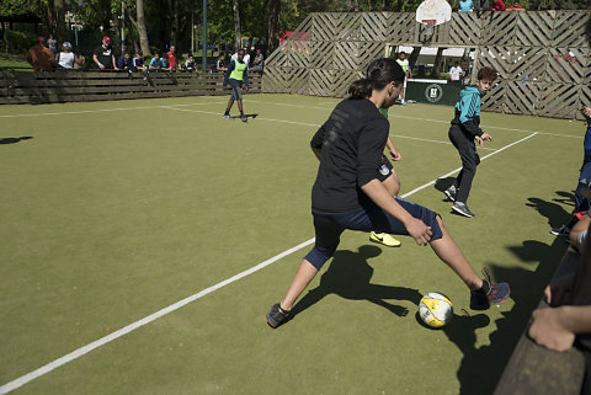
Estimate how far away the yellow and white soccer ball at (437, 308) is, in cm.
402.0
